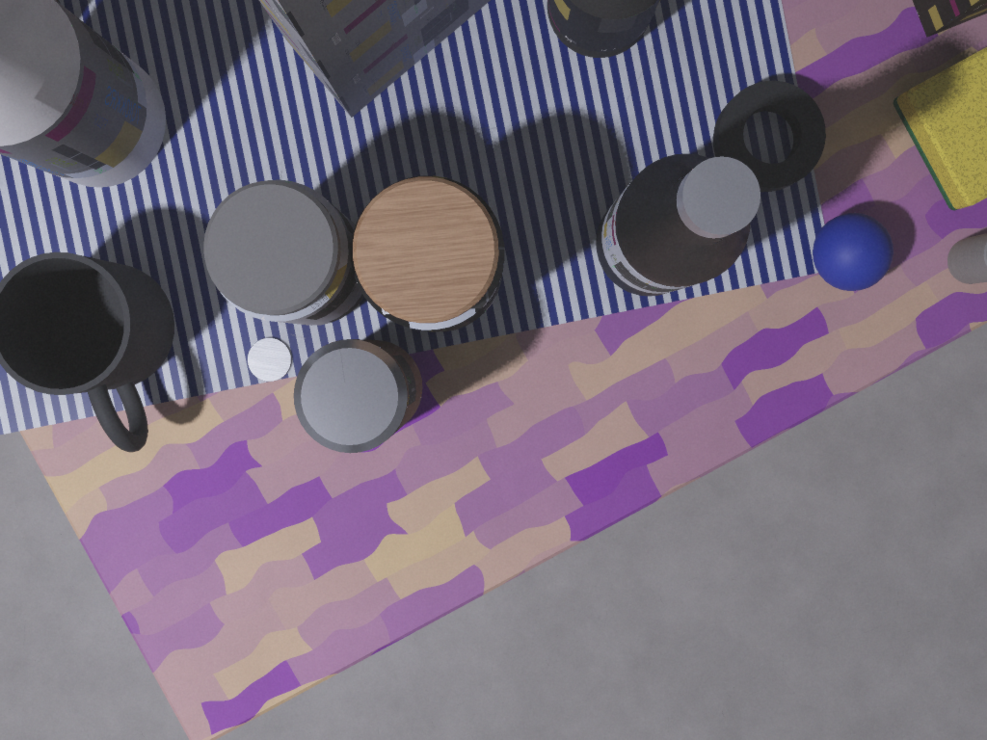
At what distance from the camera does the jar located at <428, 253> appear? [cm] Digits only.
58.9
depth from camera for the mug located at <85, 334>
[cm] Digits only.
72.2
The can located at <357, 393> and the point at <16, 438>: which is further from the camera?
point at <16, 438>
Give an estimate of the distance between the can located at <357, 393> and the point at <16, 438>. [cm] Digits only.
101.2
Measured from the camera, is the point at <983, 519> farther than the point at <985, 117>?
yes
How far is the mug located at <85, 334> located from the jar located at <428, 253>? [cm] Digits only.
24.3
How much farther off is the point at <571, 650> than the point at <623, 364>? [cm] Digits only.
75.5
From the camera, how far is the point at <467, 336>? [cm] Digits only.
72.7
